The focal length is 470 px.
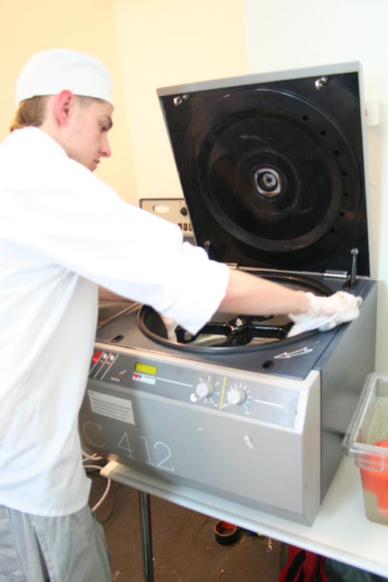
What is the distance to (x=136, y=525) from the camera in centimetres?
205

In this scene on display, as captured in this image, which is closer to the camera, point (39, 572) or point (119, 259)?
point (119, 259)

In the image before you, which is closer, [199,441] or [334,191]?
[199,441]

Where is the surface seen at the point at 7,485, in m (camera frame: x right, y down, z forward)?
(-0.39, 0.41, 0.99)

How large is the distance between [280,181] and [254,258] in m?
0.27

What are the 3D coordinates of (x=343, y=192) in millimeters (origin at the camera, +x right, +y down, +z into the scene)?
(382, -251, 1201)

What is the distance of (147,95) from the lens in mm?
2092

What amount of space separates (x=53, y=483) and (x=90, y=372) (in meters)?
0.26

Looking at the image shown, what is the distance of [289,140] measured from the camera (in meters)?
1.22

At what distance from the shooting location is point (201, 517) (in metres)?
2.08

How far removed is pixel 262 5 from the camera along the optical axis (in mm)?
1370

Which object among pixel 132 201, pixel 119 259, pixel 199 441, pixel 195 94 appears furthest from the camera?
pixel 132 201

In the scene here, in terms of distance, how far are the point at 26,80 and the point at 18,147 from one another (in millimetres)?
170

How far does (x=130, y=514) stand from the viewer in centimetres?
211

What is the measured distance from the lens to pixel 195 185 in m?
1.43

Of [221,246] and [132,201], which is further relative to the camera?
[132,201]

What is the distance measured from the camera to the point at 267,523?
1.02 metres

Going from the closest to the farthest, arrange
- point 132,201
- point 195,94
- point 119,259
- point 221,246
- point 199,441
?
point 119,259 < point 199,441 < point 195,94 < point 221,246 < point 132,201

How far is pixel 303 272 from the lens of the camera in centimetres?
142

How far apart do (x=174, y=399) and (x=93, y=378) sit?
0.25 m

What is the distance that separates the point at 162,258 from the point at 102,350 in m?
0.43

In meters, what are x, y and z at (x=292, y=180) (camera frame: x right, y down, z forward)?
(0.27, -0.30, 1.29)

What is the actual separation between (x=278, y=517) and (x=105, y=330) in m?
0.62
